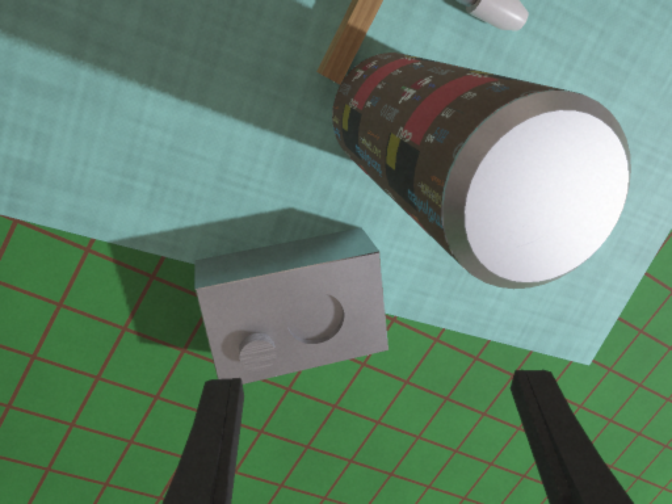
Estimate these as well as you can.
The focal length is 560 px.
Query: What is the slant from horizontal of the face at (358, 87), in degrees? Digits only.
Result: 90
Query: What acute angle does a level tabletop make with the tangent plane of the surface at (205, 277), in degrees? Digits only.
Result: 90
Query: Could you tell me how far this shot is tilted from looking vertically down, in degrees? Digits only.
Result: 27
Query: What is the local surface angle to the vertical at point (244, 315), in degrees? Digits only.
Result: 90
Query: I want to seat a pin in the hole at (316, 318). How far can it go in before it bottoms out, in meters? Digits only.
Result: 0.004
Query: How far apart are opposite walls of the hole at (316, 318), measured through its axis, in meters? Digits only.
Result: 0.027
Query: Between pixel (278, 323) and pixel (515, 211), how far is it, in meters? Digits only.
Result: 0.142
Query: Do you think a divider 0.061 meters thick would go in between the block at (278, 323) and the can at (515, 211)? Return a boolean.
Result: false
